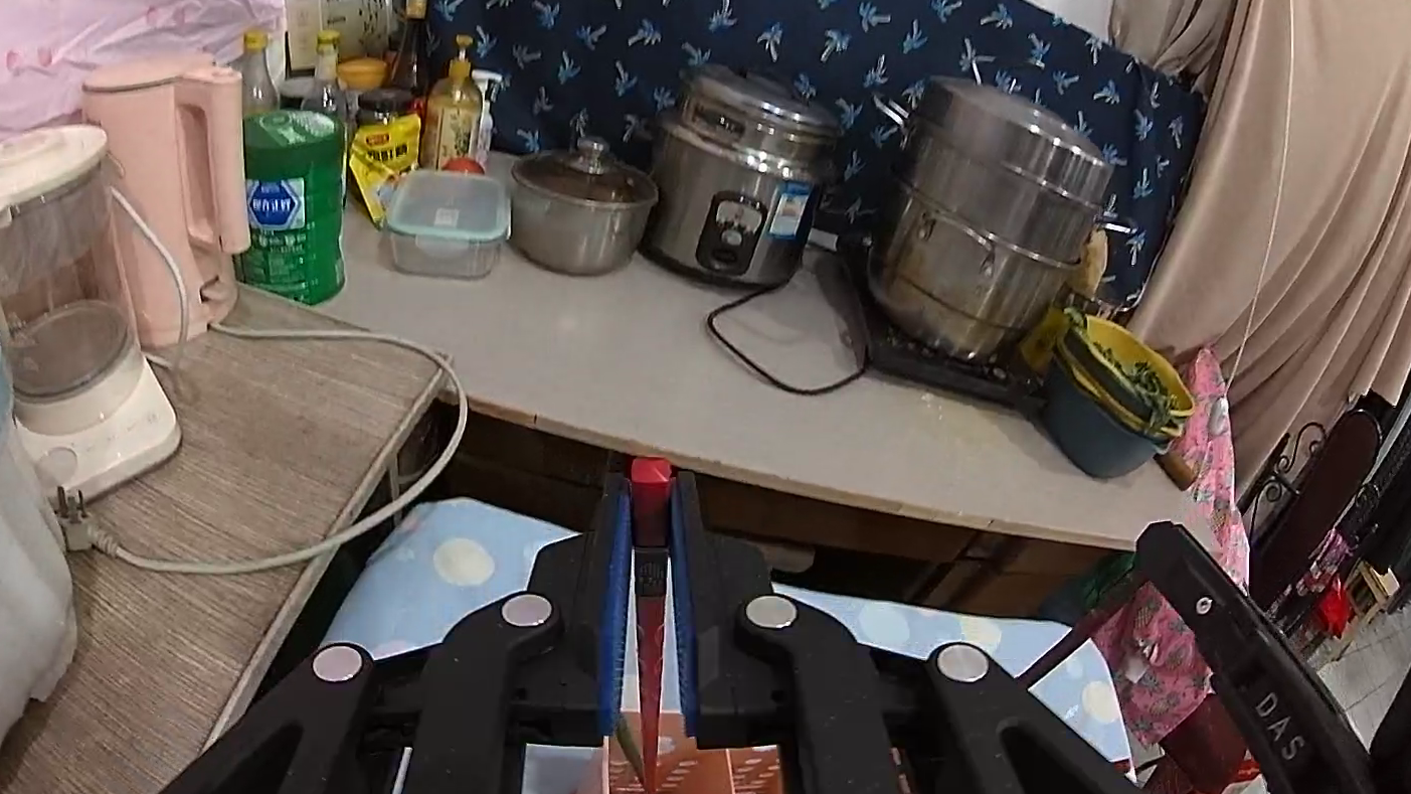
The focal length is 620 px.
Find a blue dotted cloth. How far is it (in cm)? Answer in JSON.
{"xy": [448, 573], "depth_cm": 42.3}
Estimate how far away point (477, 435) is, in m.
0.710
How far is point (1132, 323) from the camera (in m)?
0.883
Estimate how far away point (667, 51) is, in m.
0.931
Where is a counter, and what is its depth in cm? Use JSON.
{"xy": [649, 361], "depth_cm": 65.2}
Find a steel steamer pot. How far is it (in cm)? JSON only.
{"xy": [991, 220], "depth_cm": 62.8}
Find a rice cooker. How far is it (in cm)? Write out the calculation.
Position in the image: (739, 180)
Edge pixels: (653, 158), (817, 202)
Size in pixels = sqrt((817 - 653)**2 + (202 - 158)**2) = 170 px
Physical size ~ 22.1 cm
Distance from the camera = focal length * physical size / size in pixels = 620 * 22.1 / 170 = 80.6 cm
